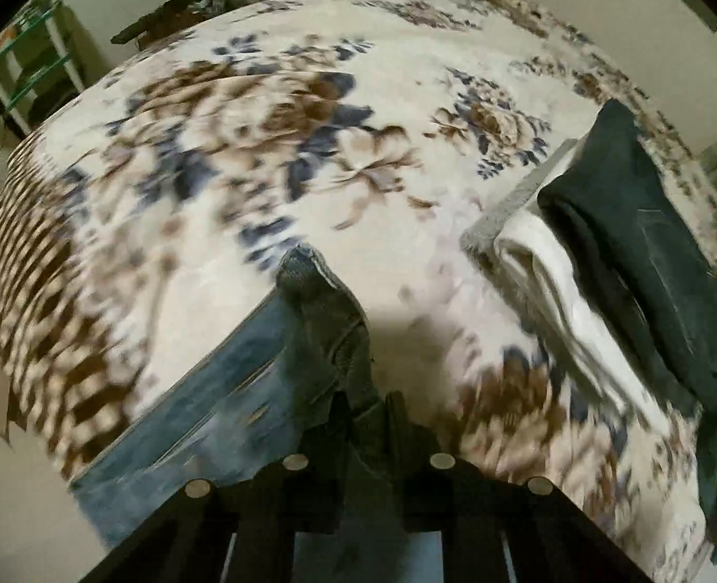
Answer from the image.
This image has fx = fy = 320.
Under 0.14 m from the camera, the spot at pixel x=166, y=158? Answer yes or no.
no
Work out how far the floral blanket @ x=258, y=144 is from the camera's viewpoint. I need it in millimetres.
It's about 312 mm away.
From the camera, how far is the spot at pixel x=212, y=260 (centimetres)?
The depth is 27.0 cm.
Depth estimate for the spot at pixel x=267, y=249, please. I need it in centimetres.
Depth: 28.1 cm.
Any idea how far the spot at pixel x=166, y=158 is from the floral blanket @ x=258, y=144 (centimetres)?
Roughly 10.8 cm in a straight line.
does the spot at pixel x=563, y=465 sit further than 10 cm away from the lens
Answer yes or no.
yes
